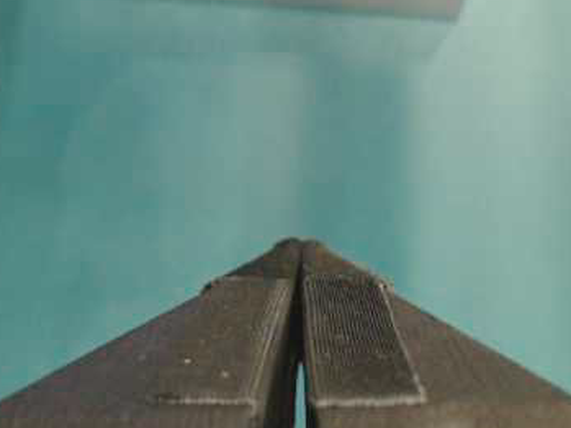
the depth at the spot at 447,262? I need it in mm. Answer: From the lens, the spot at 447,262 is about 294 mm away.
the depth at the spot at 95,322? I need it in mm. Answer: From the lens, the spot at 95,322 is about 287 mm away.
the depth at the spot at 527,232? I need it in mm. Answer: From the lens, the spot at 527,232 is about 297 mm away.
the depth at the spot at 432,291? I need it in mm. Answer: From the lens, the spot at 432,291 is about 291 mm away.
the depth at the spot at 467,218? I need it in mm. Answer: From the lens, the spot at 467,218 is about 298 mm away.
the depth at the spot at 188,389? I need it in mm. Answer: From the lens, the spot at 188,389 is about 90 mm away.
